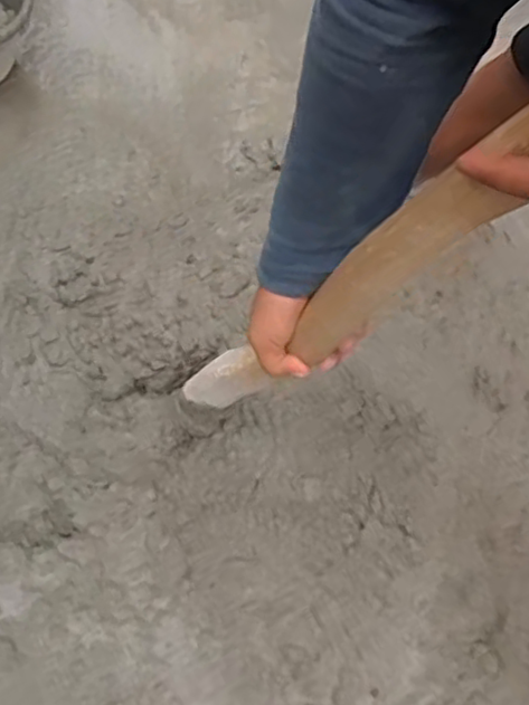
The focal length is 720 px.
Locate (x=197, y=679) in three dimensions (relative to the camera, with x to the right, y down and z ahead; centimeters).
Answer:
(-7.4, 31.8, 78.7)

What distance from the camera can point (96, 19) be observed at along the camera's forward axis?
1172 mm

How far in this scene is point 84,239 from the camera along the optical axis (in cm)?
93.7

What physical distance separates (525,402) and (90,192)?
2.070 ft

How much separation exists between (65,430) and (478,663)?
50.5 centimetres

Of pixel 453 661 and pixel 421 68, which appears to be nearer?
pixel 421 68

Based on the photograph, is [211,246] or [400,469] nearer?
[400,469]

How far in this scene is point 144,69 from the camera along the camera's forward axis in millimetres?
1146

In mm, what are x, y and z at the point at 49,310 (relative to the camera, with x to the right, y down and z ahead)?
(-283, -57, 915)

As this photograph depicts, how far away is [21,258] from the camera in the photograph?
927mm

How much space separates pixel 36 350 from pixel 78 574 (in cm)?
27.4

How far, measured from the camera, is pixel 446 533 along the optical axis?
2.671 feet

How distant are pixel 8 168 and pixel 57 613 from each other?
2.016 feet

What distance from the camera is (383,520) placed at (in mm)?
804

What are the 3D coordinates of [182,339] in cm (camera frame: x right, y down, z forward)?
(-10.6, -2.1, 90.9)

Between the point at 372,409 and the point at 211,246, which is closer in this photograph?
the point at 372,409

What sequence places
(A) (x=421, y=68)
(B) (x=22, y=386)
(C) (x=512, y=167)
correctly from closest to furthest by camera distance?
1. (C) (x=512, y=167)
2. (A) (x=421, y=68)
3. (B) (x=22, y=386)

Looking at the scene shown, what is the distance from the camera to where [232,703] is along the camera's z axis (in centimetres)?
78.2

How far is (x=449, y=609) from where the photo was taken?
31.61 inches

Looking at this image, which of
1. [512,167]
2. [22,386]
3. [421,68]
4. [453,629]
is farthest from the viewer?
[22,386]

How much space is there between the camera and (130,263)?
922 millimetres

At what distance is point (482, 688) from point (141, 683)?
33.1 cm

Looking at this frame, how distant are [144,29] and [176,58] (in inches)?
3.56
